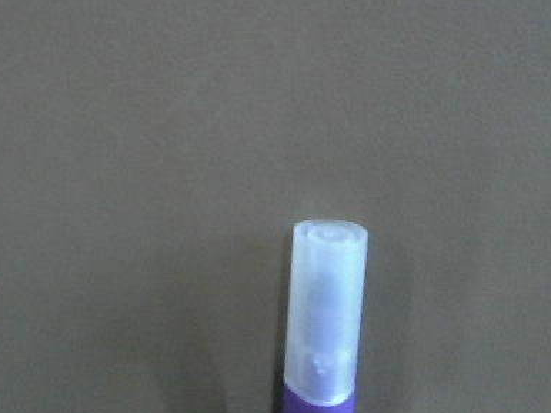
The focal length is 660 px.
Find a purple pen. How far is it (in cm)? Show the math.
Pixel: (326, 342)
Endpoints: (288, 335), (357, 341)
Apparent size = sqrt((357 - 288)**2 + (341 - 335)**2) = 69 px
Real size ~ 1.5 cm
Depth = focal length * real size / apparent size = 660 * 1.5 / 69 = 14.3 cm
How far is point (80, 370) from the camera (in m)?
0.149
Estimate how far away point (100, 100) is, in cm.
13.8
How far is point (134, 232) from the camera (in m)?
0.144
